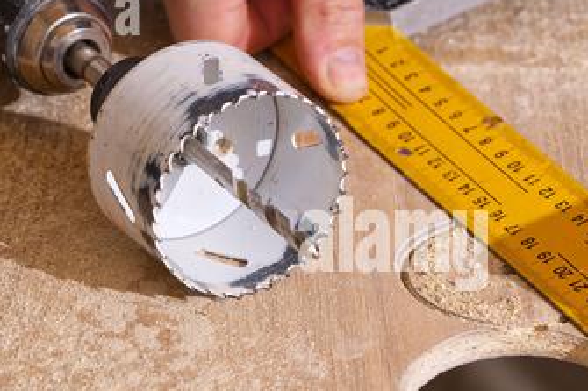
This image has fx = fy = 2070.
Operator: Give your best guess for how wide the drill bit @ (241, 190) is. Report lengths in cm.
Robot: About 0.7 cm.
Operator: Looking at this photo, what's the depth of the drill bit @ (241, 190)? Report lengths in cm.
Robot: Depth: 79.2 cm.
